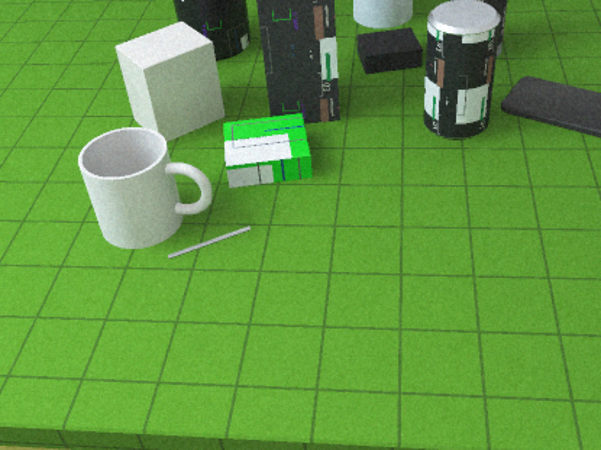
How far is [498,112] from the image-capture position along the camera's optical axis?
77.9 centimetres

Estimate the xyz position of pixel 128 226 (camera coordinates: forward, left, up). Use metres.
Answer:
(0.644, 0.149, -0.001)

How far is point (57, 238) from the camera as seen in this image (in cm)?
68.1

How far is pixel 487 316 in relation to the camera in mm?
573

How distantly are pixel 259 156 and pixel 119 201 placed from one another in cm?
14.6

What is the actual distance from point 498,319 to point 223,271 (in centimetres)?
22.9

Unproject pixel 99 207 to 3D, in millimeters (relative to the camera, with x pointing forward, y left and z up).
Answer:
(641, 173, 15)

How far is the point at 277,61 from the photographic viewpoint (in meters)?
0.739

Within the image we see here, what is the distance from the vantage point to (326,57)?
2.424ft

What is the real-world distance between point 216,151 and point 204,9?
19.6cm

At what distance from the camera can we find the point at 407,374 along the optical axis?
0.538 meters

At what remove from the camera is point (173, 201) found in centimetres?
65.9

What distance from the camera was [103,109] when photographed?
33.18 inches

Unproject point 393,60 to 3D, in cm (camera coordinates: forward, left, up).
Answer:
(84.8, -10.6, 18.8)

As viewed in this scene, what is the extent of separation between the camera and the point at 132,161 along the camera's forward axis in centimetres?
68.8
